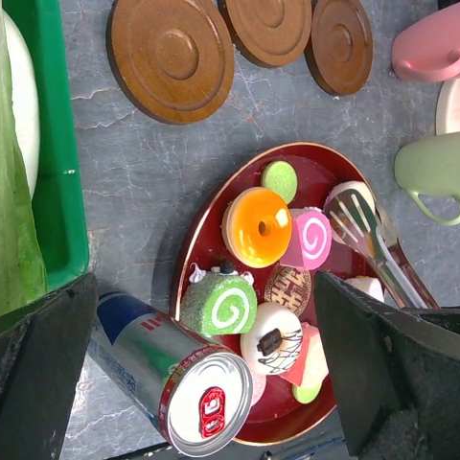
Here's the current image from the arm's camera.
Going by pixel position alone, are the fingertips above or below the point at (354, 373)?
above
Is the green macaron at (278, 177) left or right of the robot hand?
right
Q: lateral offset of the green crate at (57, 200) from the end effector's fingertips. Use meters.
0.081 m left
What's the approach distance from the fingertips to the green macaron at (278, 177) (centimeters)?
19.0 cm
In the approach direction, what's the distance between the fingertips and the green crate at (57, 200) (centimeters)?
6.4 cm
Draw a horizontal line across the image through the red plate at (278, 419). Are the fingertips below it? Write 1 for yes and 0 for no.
0
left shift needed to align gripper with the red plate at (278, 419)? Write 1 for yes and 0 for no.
0
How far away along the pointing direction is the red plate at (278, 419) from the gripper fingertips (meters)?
0.024 m
